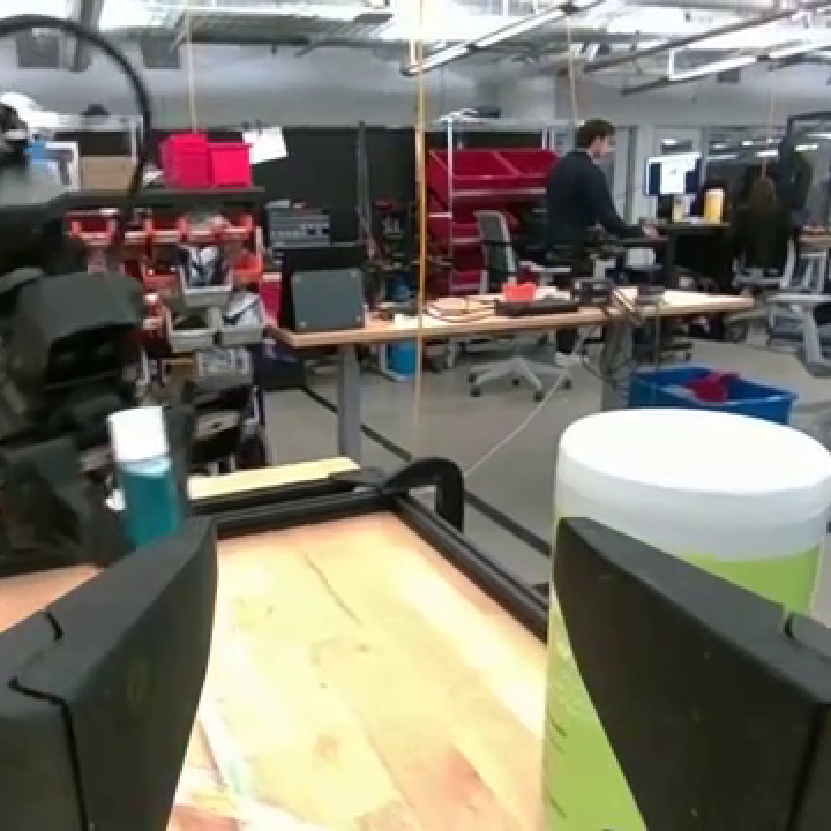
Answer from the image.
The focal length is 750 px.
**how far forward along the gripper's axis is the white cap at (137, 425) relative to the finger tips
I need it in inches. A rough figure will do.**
Around 8 in to go.

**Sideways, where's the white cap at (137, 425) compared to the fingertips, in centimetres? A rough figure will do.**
Looks like 9 cm left.

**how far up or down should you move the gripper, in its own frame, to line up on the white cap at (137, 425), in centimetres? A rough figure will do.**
Shift 6 cm down.

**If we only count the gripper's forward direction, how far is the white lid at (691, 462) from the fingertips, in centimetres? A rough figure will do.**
About 17 cm, forward only.

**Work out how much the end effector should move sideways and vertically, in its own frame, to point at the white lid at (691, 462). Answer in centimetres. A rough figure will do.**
It's 14 cm right and 6 cm down.

